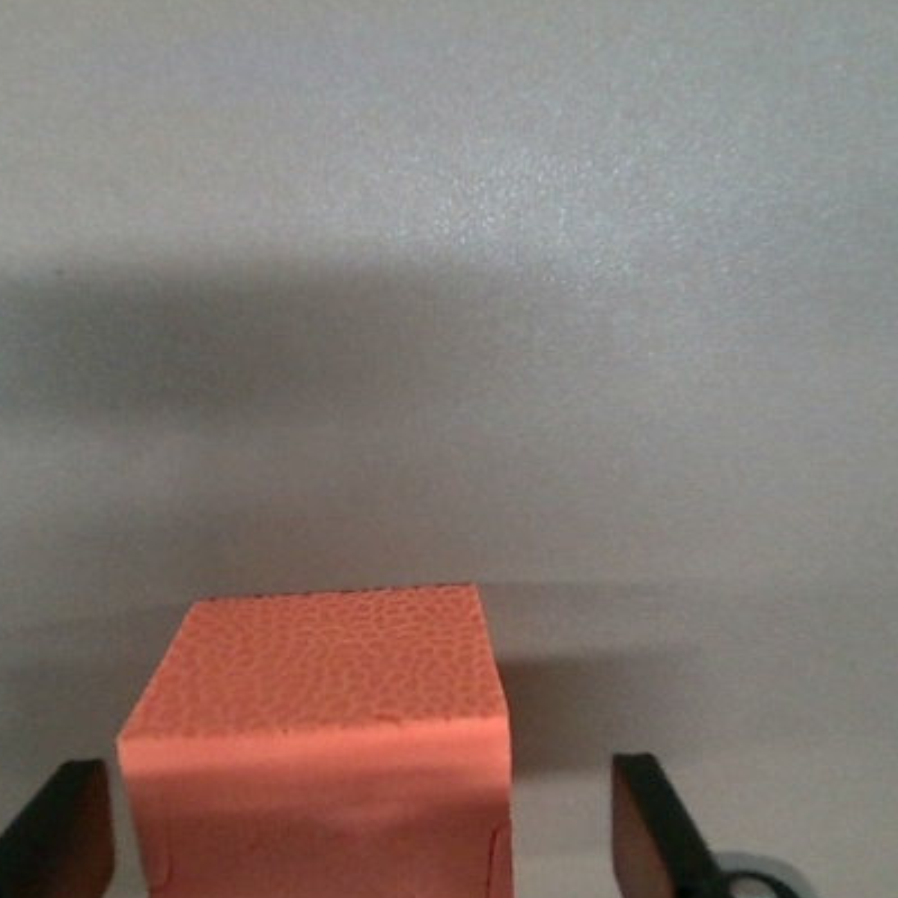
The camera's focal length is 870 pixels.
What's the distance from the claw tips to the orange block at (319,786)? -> 0.037 meters from the fingertips.
